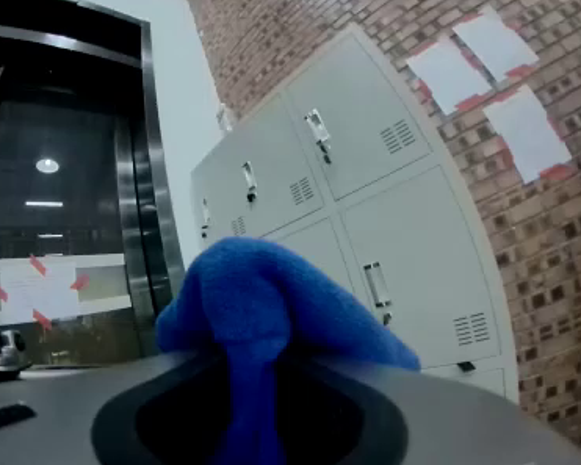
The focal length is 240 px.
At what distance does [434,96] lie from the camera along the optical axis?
780 millimetres

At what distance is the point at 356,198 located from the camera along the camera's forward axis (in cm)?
57.5

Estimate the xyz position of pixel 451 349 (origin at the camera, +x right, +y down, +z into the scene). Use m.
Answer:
(0.353, 0.249, 0.443)

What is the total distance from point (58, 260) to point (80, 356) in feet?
1.277

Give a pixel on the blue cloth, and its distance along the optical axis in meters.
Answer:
[256, 332], 0.090 meters

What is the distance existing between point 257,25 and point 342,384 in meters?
1.934

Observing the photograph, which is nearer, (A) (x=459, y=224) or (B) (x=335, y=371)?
(B) (x=335, y=371)

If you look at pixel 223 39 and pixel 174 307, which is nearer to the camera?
pixel 174 307

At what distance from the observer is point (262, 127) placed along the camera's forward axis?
74.9 cm

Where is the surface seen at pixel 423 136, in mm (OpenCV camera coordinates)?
(296, -205, 476)

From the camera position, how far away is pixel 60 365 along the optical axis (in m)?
0.555

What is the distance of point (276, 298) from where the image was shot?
0.095 meters

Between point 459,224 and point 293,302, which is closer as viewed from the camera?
point 293,302

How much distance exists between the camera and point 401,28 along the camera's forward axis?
810mm

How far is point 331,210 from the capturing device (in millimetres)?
616

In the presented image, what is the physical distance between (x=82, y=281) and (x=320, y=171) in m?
0.980

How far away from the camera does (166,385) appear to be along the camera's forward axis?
0.058 meters

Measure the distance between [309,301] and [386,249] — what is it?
48.8 centimetres
